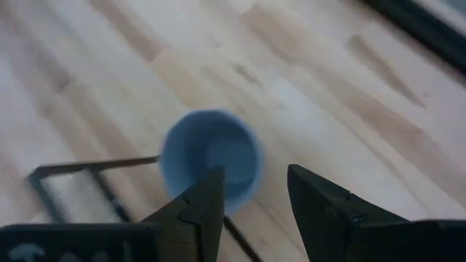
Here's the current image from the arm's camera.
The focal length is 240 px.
> By how much, and which way, is the slate blue mug off to the side of the gripper? I need it in mm.
left: 36 millimetres
> With 80 millimetres more along my pointing direction, would I still be short of the slate blue mug? Return a boolean.
true
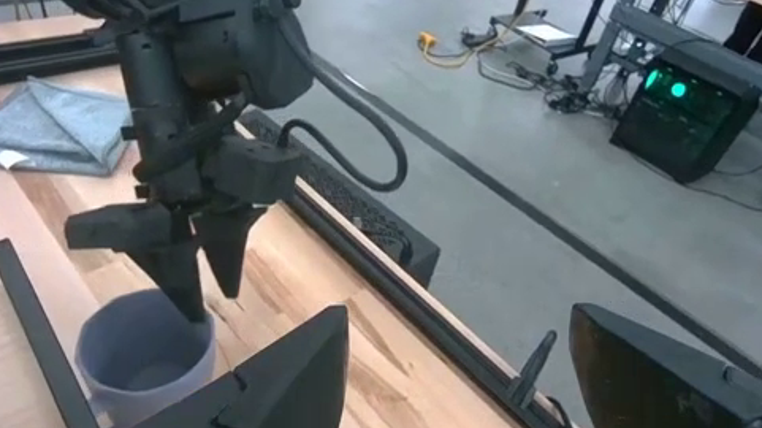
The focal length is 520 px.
> By how much, and which way, is the slate blue mug off to the side of the gripper? I need it in mm.
left: 219 millimetres
> With 200 millimetres more along my pointing direction, would I still be short of the slate blue mug? Return a boolean.
true
